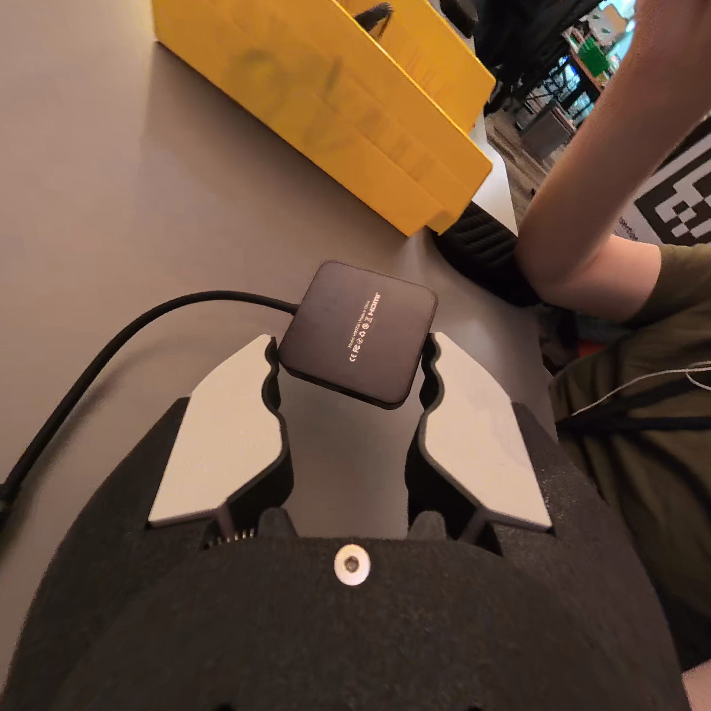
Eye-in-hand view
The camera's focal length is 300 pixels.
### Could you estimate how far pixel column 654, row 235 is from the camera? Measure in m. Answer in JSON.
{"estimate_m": 0.608}

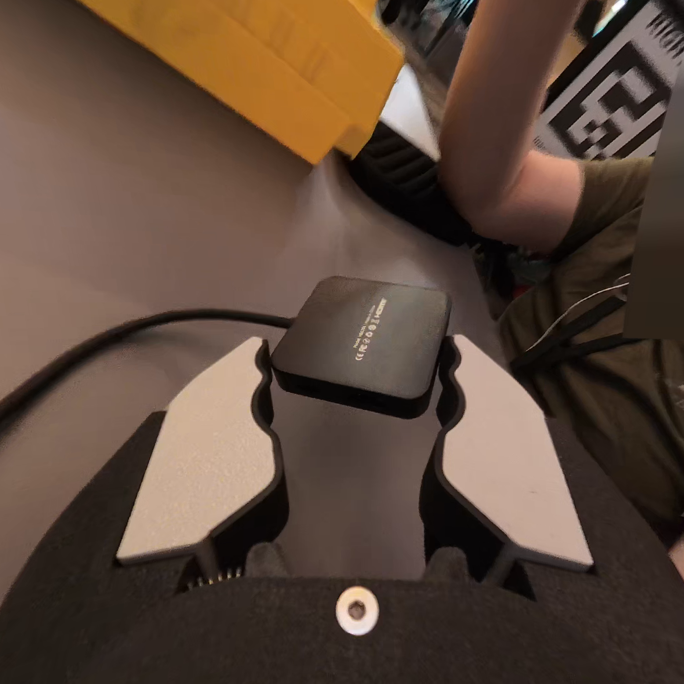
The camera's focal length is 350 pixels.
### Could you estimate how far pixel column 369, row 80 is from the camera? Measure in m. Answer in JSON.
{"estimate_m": 0.242}

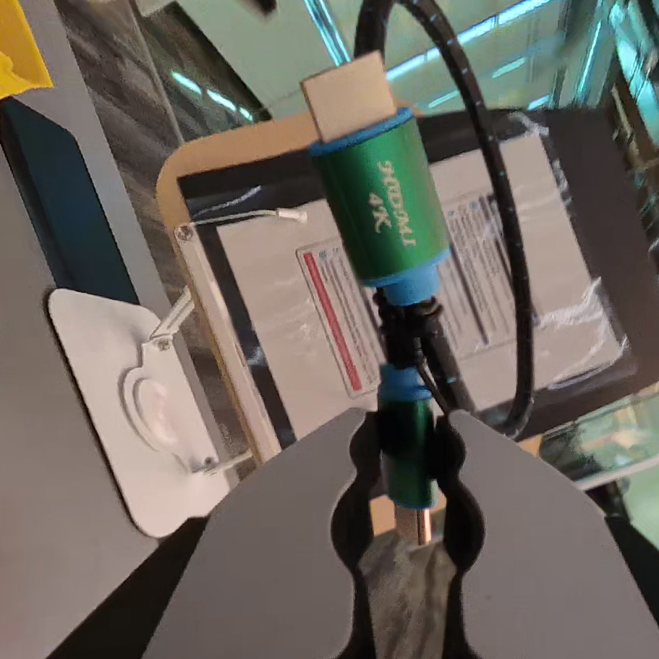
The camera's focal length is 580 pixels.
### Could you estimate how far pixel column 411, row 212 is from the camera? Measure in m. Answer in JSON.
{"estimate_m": 0.116}

